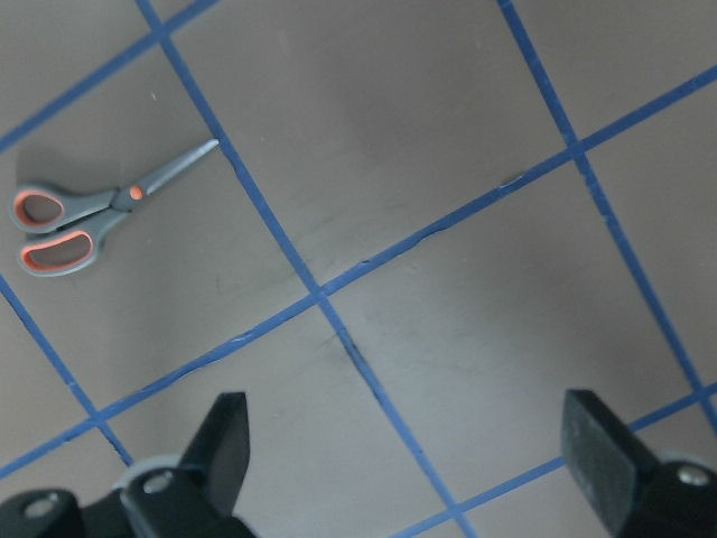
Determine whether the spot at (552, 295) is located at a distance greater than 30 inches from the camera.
no
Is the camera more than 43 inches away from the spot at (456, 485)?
no
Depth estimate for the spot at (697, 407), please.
Depth: 17.6 inches.
